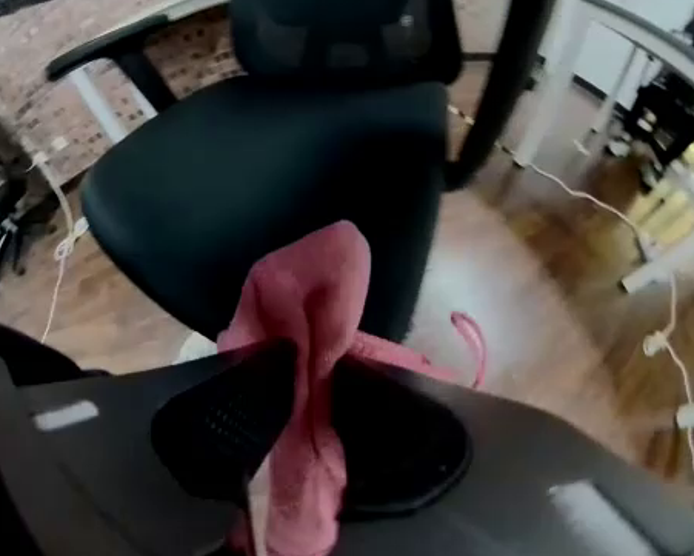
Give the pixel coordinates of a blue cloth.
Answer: not in the image
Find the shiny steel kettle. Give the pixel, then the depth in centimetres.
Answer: not in view
